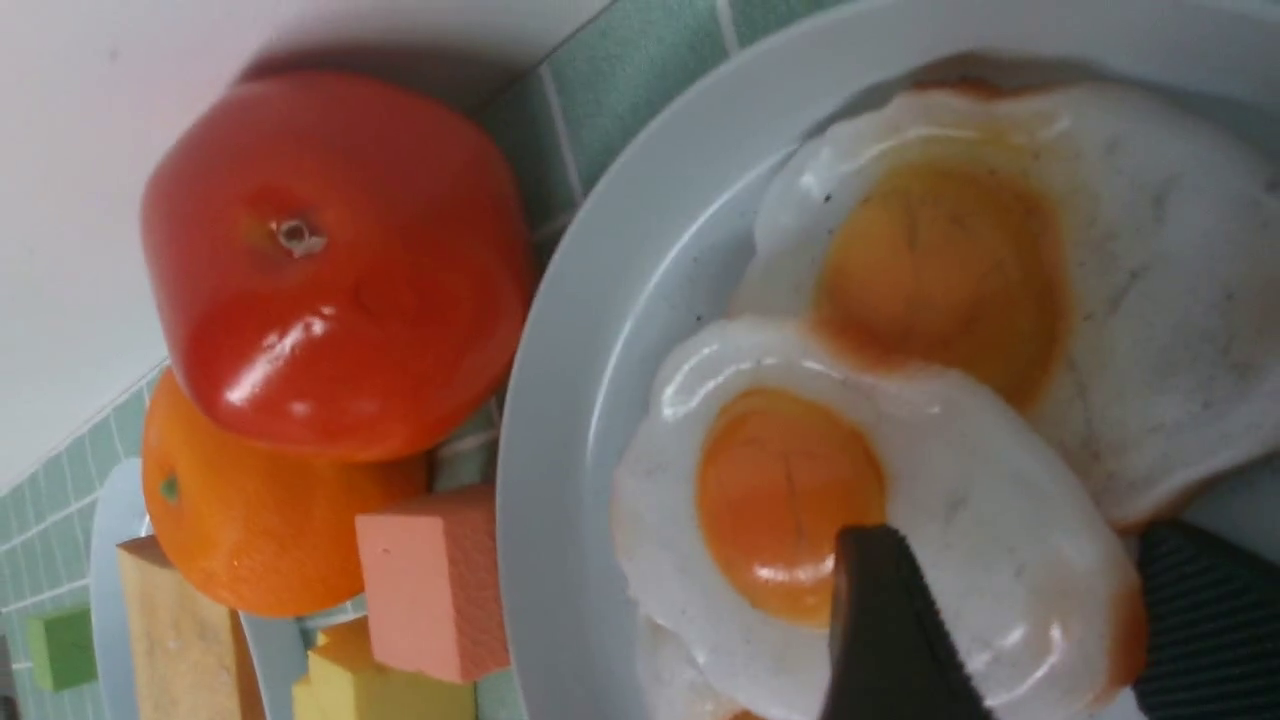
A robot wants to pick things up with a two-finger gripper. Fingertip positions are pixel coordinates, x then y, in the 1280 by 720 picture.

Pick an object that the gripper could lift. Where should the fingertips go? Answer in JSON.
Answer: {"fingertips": [[361, 583], [494, 571]]}

